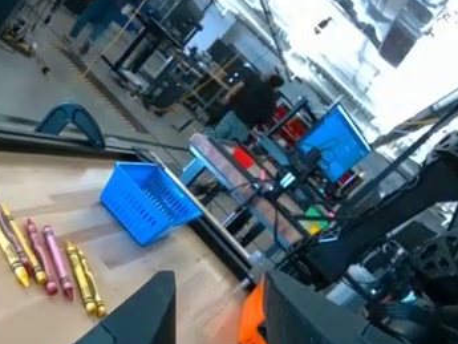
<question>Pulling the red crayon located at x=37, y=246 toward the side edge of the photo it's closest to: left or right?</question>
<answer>left</answer>
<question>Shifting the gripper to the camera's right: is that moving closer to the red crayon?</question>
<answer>no</answer>
